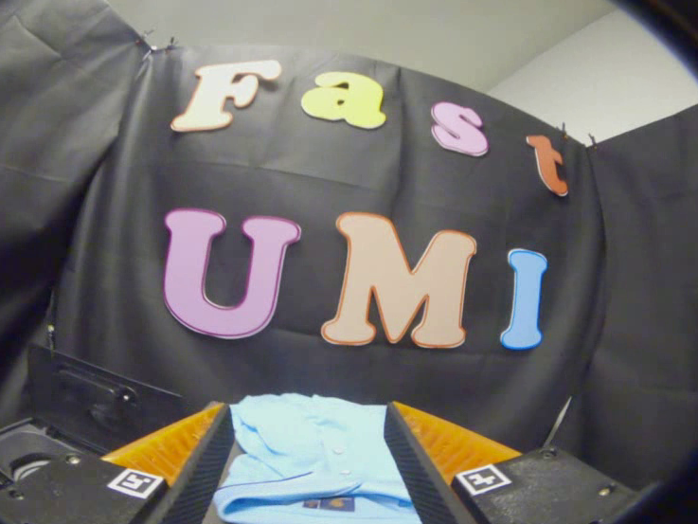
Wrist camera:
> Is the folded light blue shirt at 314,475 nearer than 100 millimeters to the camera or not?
no
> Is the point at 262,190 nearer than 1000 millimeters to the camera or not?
yes
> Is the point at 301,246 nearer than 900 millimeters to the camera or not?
yes
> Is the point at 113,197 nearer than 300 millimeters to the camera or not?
no
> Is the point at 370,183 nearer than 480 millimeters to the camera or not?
no
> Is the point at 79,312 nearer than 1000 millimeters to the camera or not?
yes
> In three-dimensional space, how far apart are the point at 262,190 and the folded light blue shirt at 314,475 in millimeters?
592
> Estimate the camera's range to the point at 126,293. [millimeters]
566
